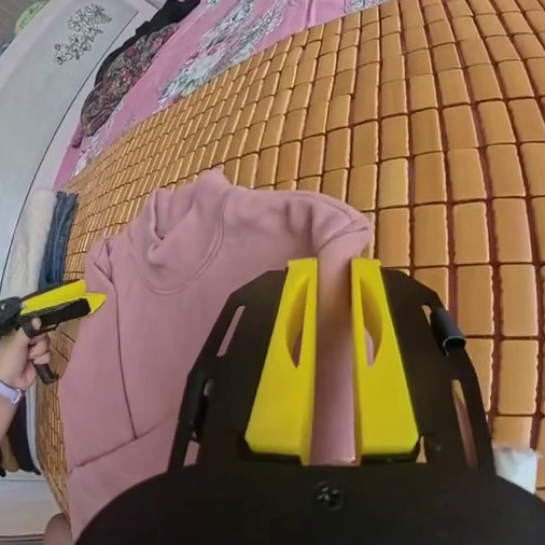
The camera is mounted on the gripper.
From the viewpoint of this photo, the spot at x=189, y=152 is 14.5 inches away.
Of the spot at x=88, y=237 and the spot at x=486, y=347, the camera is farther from the spot at x=88, y=237.
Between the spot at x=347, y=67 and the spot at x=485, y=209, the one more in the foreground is the spot at x=485, y=209.
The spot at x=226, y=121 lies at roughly 13.3 inches from the camera.
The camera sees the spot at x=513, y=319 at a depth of 4.7 inches.
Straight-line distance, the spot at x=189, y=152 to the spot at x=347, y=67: 8.7 inches.
